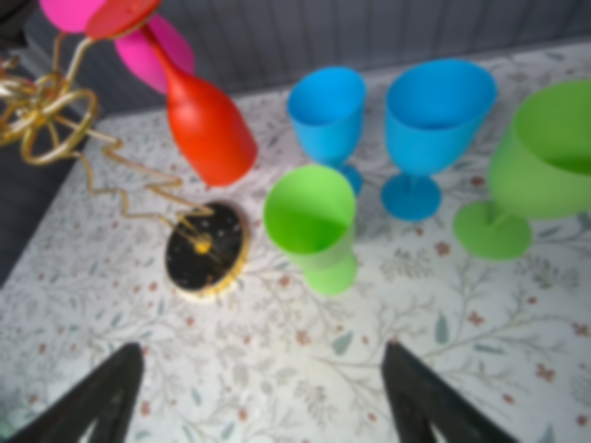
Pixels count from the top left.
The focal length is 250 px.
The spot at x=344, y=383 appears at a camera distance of 30.5 cm.
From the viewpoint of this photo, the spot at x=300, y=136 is 29.0 cm away.
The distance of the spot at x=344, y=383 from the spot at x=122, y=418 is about 28.0 cm.
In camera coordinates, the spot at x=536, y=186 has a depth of 21.0 cm.
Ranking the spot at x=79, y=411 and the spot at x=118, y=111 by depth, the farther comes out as the spot at x=118, y=111.
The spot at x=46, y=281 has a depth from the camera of 48.5 cm.
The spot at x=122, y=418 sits 7.6 cm from the camera.
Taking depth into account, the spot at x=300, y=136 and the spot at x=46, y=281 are 63.1 cm apart.
